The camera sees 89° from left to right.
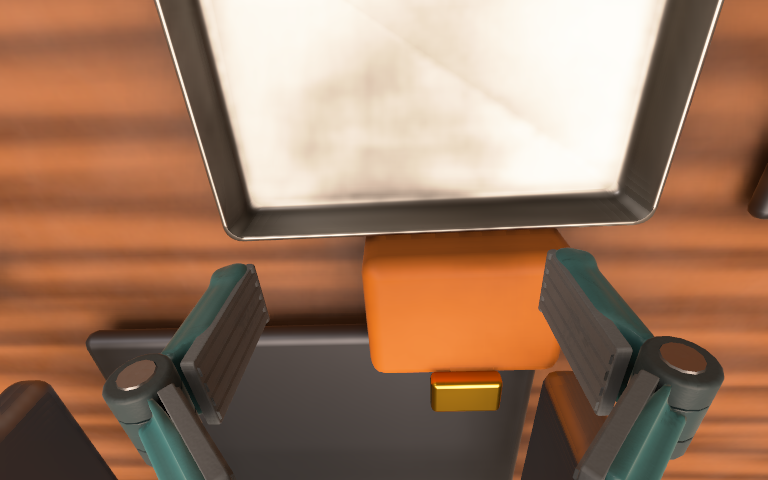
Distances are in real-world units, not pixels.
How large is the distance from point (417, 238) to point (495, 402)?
0.299 ft

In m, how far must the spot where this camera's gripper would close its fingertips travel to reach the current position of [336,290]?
0.111

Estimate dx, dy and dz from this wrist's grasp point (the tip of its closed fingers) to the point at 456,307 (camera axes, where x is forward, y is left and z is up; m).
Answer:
(0.038, -0.027, -0.015)

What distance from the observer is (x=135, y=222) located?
0.716 ft

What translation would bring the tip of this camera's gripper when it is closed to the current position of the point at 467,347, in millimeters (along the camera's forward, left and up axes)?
(50, -34, -36)

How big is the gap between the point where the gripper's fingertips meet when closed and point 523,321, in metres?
0.074

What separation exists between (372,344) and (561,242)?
9.9 cm

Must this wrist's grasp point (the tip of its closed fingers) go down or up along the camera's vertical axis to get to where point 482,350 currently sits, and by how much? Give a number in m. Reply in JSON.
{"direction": "down", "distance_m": 0.037}

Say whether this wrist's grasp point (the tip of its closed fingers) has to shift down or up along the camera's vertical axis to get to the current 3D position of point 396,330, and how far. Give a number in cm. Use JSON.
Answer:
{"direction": "down", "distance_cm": 2.7}

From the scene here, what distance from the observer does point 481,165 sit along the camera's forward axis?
0.194 m

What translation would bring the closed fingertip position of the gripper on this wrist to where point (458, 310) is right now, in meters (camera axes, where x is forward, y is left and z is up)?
(0.039, -0.028, -0.016)

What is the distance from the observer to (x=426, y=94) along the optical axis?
0.583 ft

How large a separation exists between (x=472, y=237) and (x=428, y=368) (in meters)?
0.069

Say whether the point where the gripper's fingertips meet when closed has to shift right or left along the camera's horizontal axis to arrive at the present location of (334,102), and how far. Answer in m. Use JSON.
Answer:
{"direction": "left", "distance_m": 0.028}

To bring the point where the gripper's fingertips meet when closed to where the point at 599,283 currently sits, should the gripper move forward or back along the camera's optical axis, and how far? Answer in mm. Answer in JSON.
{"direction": "back", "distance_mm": 27}

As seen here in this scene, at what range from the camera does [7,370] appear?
0.928 feet

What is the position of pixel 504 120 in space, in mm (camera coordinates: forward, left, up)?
(183, -57, 56)

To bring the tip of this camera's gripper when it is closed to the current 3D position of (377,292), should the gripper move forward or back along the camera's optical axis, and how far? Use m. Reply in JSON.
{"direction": "forward", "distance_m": 0.035}

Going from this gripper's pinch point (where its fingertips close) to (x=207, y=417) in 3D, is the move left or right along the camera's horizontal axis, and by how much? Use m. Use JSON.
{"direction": "left", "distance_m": 0.053}

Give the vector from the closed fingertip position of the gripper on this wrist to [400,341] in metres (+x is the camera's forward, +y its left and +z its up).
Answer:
(0.049, -0.002, -0.033)
